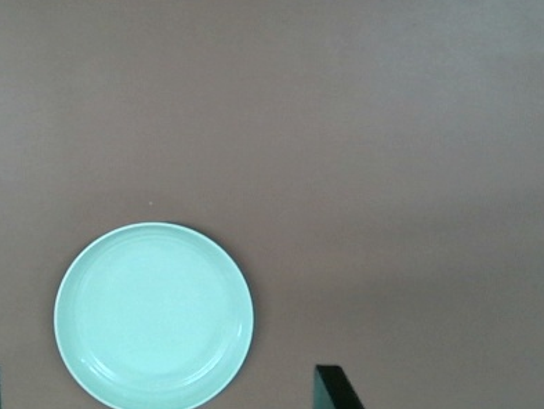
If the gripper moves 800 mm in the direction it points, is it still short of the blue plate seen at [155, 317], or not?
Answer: no
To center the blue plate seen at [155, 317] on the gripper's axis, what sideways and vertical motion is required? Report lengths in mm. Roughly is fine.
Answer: 29 to the left / 125 down
